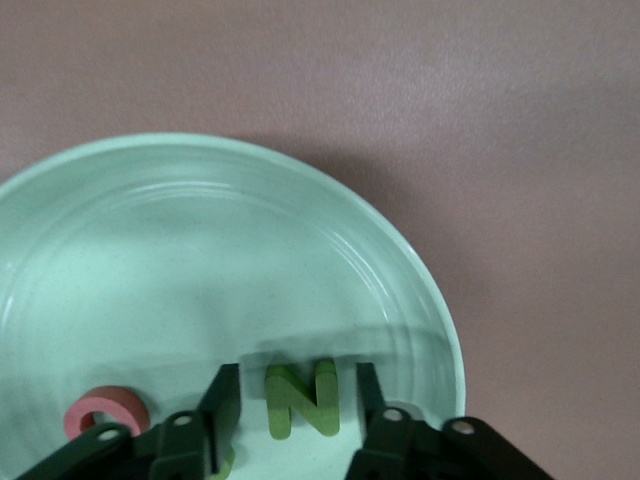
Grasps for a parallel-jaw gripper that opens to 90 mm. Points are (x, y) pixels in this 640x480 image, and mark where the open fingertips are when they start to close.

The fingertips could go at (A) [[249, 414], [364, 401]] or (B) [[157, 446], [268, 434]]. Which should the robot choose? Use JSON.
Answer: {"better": "A", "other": "misses"}

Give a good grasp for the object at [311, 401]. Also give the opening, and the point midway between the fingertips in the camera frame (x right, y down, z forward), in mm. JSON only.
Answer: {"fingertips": [[240, 396], [365, 393]], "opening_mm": 52, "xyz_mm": [-8, 64, 159]}

